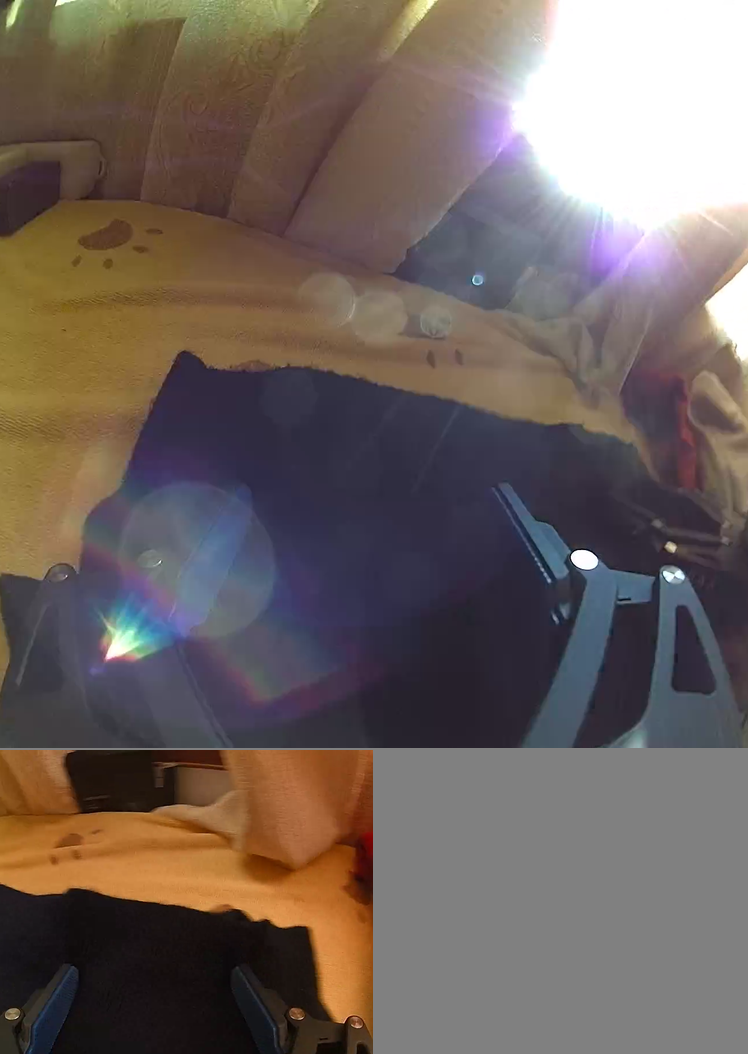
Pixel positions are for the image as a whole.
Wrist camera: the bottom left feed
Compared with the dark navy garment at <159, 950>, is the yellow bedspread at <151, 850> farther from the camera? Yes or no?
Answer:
Yes.
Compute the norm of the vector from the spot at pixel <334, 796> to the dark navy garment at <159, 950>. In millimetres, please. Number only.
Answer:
175
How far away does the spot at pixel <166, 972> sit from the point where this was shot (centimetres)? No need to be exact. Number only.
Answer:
11
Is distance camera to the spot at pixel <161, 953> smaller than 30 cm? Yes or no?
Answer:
Yes.
